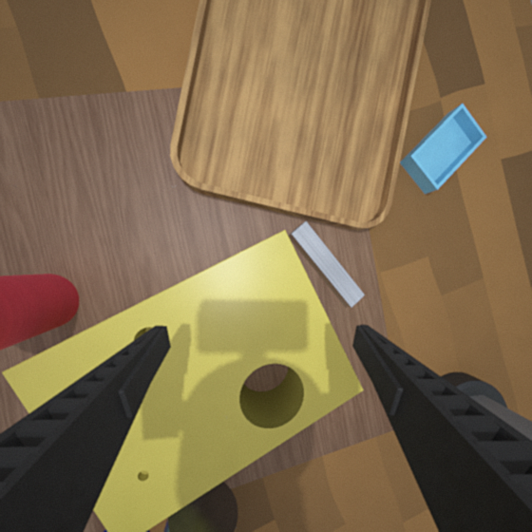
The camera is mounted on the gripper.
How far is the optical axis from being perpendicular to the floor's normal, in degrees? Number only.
81
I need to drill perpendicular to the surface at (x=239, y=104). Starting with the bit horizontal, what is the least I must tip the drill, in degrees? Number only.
90
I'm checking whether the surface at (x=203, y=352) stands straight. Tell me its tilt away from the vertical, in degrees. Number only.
90
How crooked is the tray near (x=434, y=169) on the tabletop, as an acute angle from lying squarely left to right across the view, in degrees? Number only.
45
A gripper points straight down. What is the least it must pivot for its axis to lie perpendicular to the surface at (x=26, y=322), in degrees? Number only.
89
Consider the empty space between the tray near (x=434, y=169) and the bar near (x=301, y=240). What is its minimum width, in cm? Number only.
11.9
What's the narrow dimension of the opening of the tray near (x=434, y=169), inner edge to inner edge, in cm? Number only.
3.6
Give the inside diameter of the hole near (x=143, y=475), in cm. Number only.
0.7
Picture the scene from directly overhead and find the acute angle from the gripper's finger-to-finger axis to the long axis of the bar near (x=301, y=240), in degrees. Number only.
49
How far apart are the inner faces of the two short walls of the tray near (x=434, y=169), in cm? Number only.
7.2
